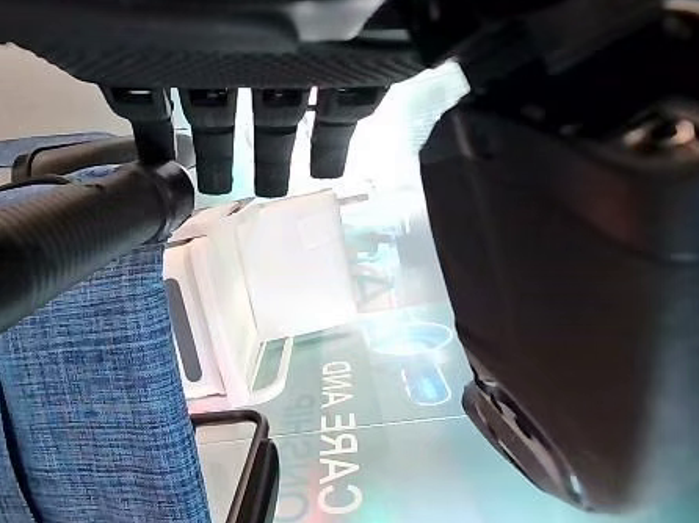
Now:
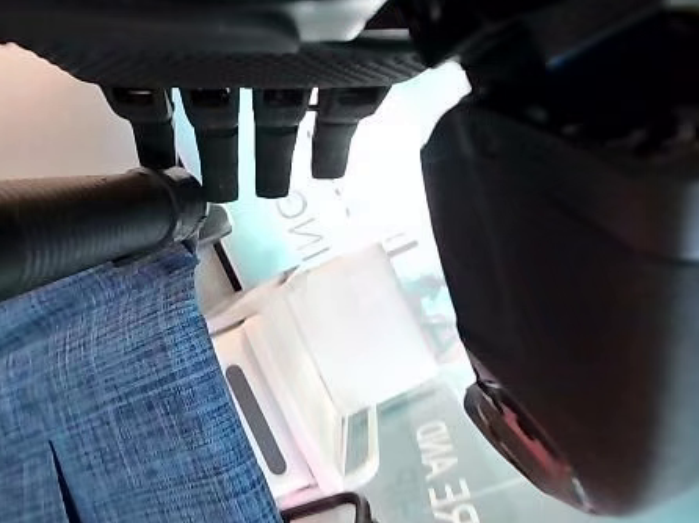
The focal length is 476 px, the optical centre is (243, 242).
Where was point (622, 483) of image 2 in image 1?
on the gripper
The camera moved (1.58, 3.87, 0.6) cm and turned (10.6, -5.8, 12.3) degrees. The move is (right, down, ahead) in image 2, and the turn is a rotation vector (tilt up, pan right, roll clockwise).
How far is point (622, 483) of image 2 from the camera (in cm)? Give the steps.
Same point in image 1: it moves with the camera, so can't triangulate
Estimated depth ≈ 6.8 cm
